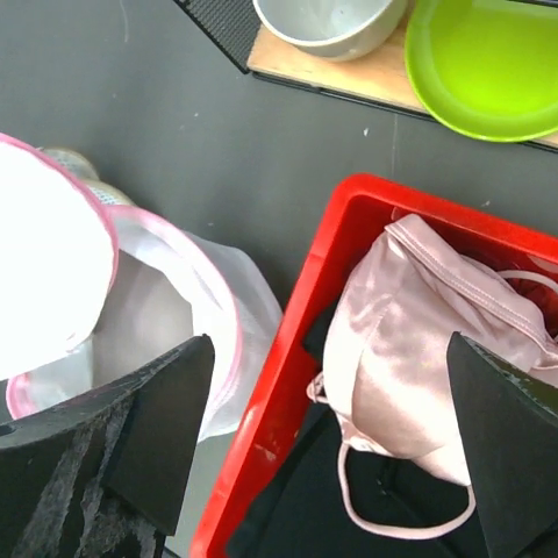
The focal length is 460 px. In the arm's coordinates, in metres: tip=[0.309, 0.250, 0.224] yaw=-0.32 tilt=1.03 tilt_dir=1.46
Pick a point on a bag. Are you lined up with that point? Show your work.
Bag: pixel (413, 293)
Spot straight below the gripper: (387, 343)
Error right in the picture ≈ 0.014 m
Error up in the picture ≈ 0.025 m
Picture right, in the arm's axes = (cos(yaw), sin(yaw)) = (cos(-0.32), sin(-0.32)) = (0.949, -0.315)
Picture up, in the arm's axes = (-sin(yaw), cos(yaw)) = (0.315, 0.949)
Move = error right · picture right + error up · picture up = 0.014 · (0.949, -0.315) + 0.025 · (0.315, 0.949) = (0.021, 0.019) m
Goal = tip + move = (0.309, 0.250) + (0.021, 0.019) = (0.330, 0.269) m
Length of the move = √(0.021² + 0.019²) = 0.028 m
Lined up (within 0.02 m)? 0.028 ≥ 0.02, so no
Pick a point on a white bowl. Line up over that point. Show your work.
White bowl: pixel (286, 18)
Spot straight below the gripper: (387, 343)
Error right in the picture ≈ -0.086 m
Error up in the picture ≈ 0.236 m
Picture right, in the arm's axes = (cos(yaw), sin(yaw)) = (cos(-0.32), sin(-0.32)) = (0.949, -0.315)
Picture up, in the arm's axes = (-sin(yaw), cos(yaw)) = (0.315, 0.949)
Move = error right · picture right + error up · picture up = -0.086 · (0.949, -0.315) + 0.236 · (0.315, 0.949) = (-0.007, 0.251) m
Goal = tip + move = (0.309, 0.250) + (-0.007, 0.251) = (0.302, 0.501) m
Length of the move = √((-0.007)² + 0.251²) = 0.251 m
Already lined up (within 0.02 m)? 0.251 ≥ 0.02, so no
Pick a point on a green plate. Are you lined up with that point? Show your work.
Green plate: pixel (506, 70)
Spot straight below the gripper: (387, 343)
Error right in the picture ≈ 0.067 m
Error up in the picture ≈ 0.192 m
Picture right, in the arm's axes = (cos(yaw), sin(yaw)) = (cos(-0.32), sin(-0.32)) = (0.949, -0.315)
Picture up, in the arm's axes = (-sin(yaw), cos(yaw)) = (0.315, 0.949)
Move = error right · picture right + error up · picture up = 0.067 · (0.949, -0.315) + 0.192 · (0.315, 0.949) = (0.124, 0.161) m
Goal = tip + move = (0.309, 0.250) + (0.124, 0.161) = (0.433, 0.411) m
Length of the move = √(0.124² + 0.161²) = 0.203 m
Lined up (within 0.02 m)? 0.203 ≥ 0.02, so no
